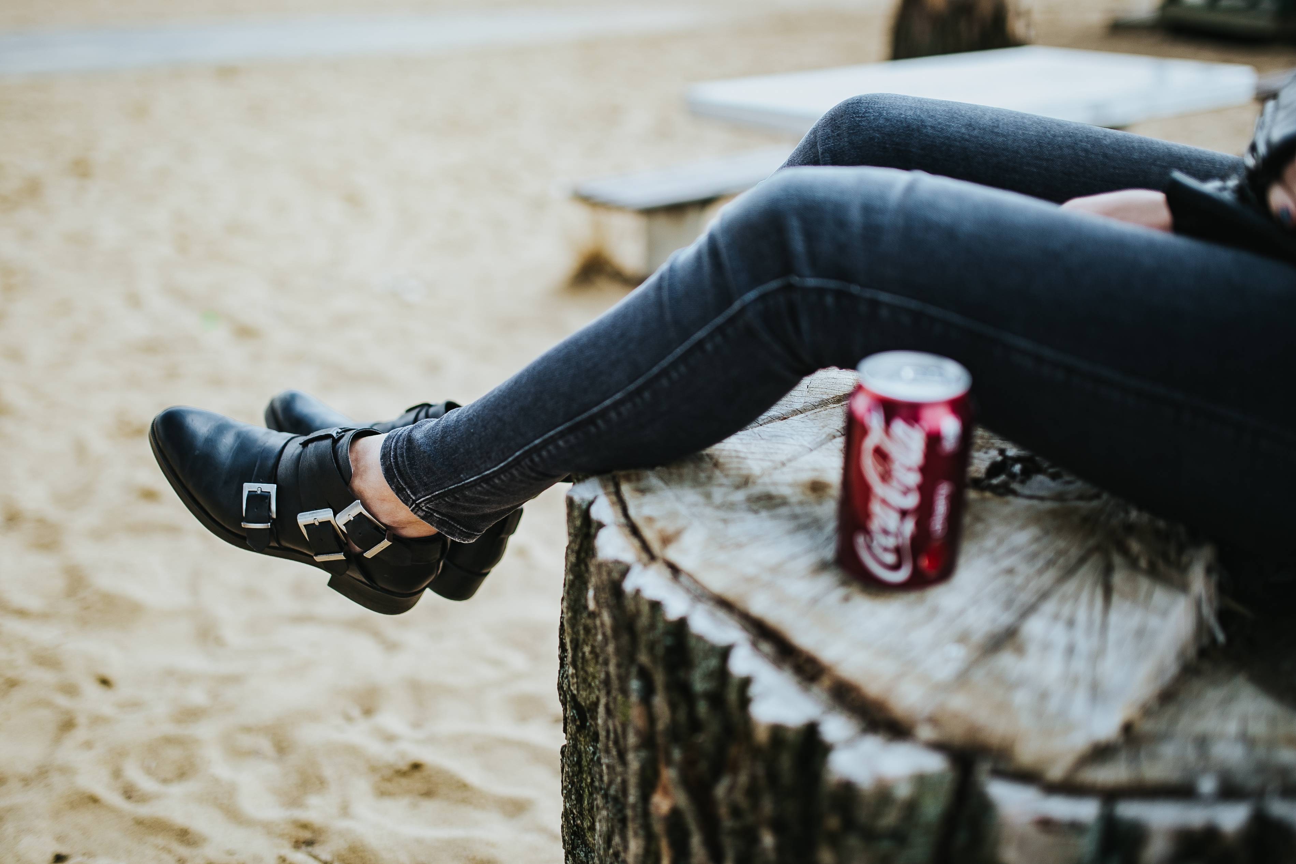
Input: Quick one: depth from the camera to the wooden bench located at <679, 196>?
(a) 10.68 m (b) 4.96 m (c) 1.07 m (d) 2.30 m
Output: d
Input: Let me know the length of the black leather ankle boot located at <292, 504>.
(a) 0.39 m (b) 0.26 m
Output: b
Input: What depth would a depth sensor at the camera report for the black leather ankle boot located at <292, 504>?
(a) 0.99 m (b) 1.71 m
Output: a
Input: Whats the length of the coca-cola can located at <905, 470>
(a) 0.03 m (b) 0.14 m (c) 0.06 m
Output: b
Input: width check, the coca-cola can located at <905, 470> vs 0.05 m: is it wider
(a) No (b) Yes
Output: b
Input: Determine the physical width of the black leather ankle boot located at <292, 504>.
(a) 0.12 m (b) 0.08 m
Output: a
